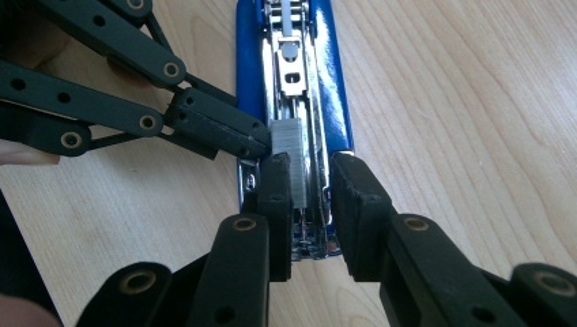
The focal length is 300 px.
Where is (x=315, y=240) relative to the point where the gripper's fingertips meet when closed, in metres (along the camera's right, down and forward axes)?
(0.002, 0.021, 0.002)

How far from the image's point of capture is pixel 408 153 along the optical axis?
152mm

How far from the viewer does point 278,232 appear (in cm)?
7.0

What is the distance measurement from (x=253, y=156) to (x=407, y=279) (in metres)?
0.070

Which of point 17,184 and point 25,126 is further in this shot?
point 17,184

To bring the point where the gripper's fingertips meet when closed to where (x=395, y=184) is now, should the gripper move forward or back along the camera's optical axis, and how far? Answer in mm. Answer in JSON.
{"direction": "forward", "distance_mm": 39}

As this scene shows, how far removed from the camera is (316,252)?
0.383 feet

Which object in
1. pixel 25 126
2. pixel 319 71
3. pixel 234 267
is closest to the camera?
pixel 234 267

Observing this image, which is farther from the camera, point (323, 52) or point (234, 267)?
point (323, 52)

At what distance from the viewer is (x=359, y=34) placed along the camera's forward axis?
0.158 meters

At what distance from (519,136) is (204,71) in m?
0.168

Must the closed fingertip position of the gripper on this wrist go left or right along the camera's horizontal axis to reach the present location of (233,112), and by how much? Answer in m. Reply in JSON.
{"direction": "left", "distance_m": 0.030}

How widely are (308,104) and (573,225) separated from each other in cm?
15.0

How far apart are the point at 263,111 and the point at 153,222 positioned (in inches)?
3.10

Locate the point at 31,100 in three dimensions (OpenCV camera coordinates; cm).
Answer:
(-7.1, -1.8, 8.1)

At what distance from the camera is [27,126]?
8.2cm

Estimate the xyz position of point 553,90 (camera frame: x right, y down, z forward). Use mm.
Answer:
(141, -39, 155)

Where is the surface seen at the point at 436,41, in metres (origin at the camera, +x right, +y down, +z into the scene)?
(0.080, -0.066, 0.158)

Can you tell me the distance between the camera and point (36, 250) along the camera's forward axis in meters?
0.147

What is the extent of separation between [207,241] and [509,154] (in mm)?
162

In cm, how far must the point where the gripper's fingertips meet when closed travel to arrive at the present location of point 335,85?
5.8

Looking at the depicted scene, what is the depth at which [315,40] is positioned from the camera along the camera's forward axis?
142mm

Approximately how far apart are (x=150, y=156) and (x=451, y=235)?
0.158 meters

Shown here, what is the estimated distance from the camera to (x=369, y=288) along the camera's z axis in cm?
14.6

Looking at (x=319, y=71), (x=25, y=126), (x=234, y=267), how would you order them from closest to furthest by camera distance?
(x=234, y=267), (x=25, y=126), (x=319, y=71)

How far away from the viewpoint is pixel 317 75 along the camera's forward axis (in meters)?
0.133
